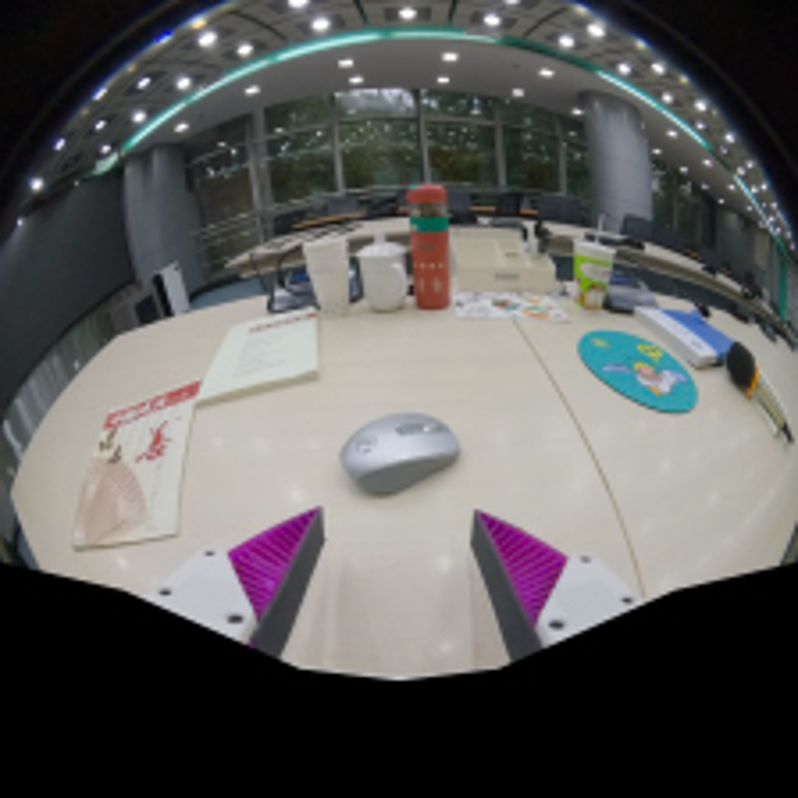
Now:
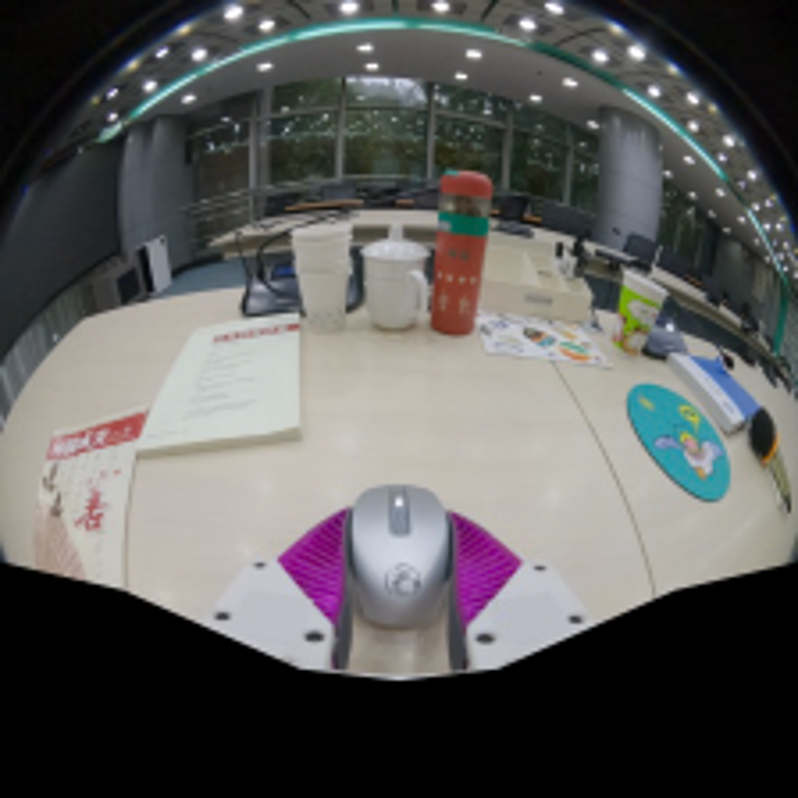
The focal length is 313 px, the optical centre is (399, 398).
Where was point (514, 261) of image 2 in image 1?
[486, 249]
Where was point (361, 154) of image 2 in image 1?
[361, 166]
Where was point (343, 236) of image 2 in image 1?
[341, 244]
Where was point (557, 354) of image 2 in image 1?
[519, 315]
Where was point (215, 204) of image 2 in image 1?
[222, 229]
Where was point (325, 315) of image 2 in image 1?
[334, 304]
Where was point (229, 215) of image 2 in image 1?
[239, 237]
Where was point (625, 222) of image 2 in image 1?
[619, 205]
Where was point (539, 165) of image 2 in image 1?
[535, 158]
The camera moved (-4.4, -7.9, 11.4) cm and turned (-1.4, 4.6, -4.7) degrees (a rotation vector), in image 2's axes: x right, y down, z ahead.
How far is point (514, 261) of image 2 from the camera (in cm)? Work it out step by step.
Match in image 1: (486, 249)
Lens distortion: too large to triangulate
Depth by eye: about 50.6 cm
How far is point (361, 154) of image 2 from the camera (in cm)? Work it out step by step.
Match in image 1: (361, 166)
Lens distortion: too large to triangulate
Depth by eye: about 367.6 cm
